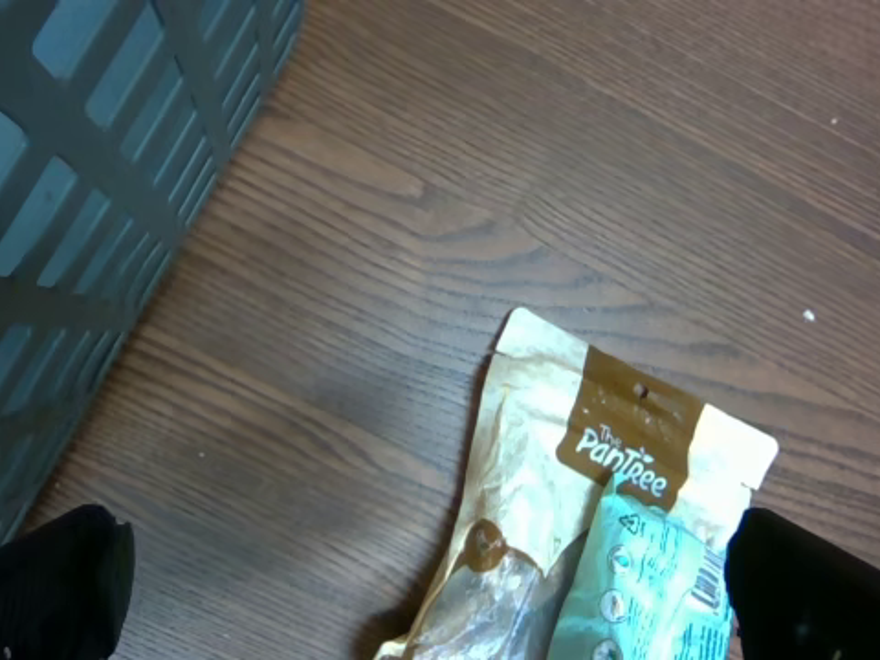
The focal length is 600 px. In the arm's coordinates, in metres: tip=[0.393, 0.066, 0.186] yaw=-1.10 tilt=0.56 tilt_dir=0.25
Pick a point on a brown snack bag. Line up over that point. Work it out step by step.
Brown snack bag: pixel (583, 422)
Going straight down, the gripper lands at: (354, 436)
Gap right in the image: about 0.107 m
Gap up in the image: about 0.008 m
Image right, in the arm's axes = (cos(yaw), sin(yaw)) = (cos(-1.10), sin(-1.10)) = (0.454, -0.891)
Image up, in the arm's axes = (-sin(yaw), cos(yaw)) = (0.891, 0.454)
Move = gap right * image right + gap up * image up = 0.107 * (0.454, -0.891) + 0.008 * (0.891, 0.454) = (0.056, -0.092) m
Target = tip + move = (0.393, 0.066) + (0.056, -0.092) = (0.449, -0.026) m
Distance to move = sqrt(0.056^2 + (-0.092)^2) = 0.108 m
Already lined up (within 0.02 m)? 0.108 >= 0.02, so no
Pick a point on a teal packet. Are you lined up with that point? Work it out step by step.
Teal packet: pixel (646, 607)
Going straight down, the gripper lands at: (354, 436)
Gap right in the image: about 0.122 m
Gap up in the image: about -0.069 m
Image right, in the arm's axes = (cos(yaw), sin(yaw)) = (cos(-1.10), sin(-1.10)) = (0.454, -0.891)
Image up, in the arm's axes = (-sin(yaw), cos(yaw)) = (0.891, 0.454)
Move = gap right * image right + gap up * image up = 0.122 * (0.454, -0.891) + (-0.069) * (0.891, 0.454) = (-0.006, -0.140) m
Target = tip + move = (0.393, 0.066) + (-0.006, -0.140) = (0.387, -0.074) m
Distance to move = sqrt((-0.006)^2 + (-0.140)^2) = 0.140 m
Lined up (within 0.02 m)? 0.140 >= 0.02, so no
